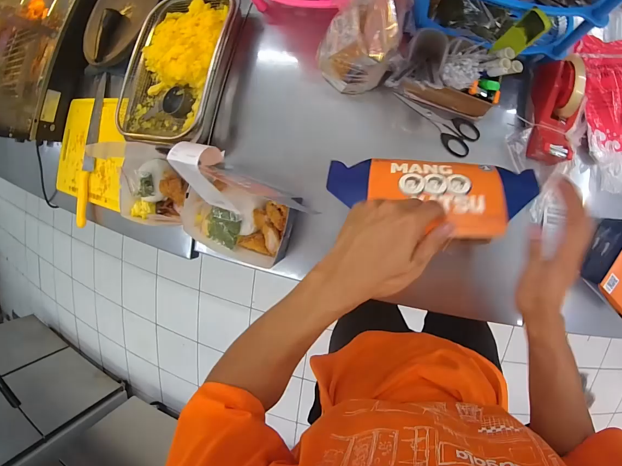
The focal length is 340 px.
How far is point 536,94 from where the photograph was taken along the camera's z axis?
1.300 feet

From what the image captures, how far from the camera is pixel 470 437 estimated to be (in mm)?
273

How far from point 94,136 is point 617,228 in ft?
3.538

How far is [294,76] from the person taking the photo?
0.570 meters

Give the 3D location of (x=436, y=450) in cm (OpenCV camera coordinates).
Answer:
(10.5, 20.5, 24.6)

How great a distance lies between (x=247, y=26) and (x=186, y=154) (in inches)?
14.06

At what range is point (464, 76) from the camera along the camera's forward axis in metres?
0.367

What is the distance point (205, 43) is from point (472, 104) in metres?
0.462

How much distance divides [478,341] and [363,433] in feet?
1.664

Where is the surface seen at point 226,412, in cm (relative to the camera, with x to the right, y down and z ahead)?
(-9.4, 18.2, 30.1)

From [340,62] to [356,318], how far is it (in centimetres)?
61.2

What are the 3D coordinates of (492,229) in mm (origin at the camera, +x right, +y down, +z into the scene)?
(215, -3, 358)

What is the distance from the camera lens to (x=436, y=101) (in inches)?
17.68

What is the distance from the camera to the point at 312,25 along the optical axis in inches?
22.08

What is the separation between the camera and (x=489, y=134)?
1.499 ft

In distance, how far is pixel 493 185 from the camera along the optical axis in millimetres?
367

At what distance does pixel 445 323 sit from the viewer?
30.17 inches
